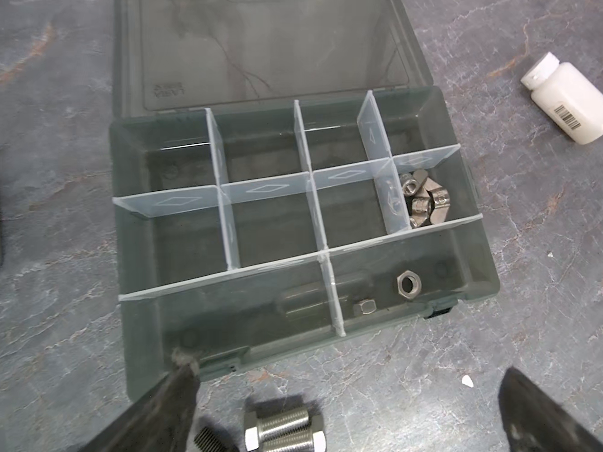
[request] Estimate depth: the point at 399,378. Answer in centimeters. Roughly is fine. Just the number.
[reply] 28
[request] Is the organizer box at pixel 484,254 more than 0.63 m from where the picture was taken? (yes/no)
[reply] no
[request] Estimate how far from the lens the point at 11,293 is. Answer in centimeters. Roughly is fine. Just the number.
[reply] 28
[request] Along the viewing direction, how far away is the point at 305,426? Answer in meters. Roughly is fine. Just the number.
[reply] 0.26
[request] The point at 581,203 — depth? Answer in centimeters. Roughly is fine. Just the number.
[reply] 32
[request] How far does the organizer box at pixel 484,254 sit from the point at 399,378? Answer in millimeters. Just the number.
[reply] 133
